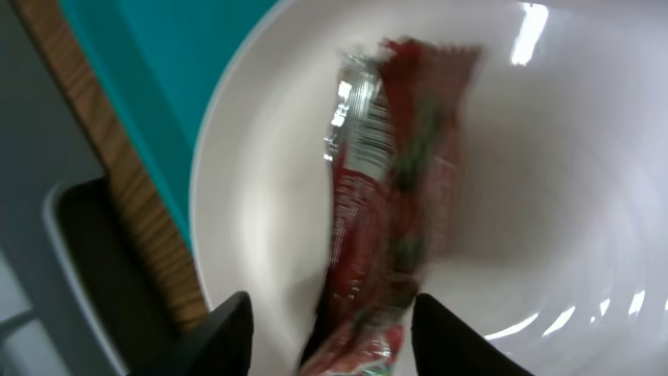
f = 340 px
The left/right displacement of the white bowl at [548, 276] relative to the tool tip is 65 millimetres to the right.
The lateral correction needed for the wrapper is to the right.
The tool-frame vertical offset from the gripper line to the wrapper comes out to 46 millimetres up.
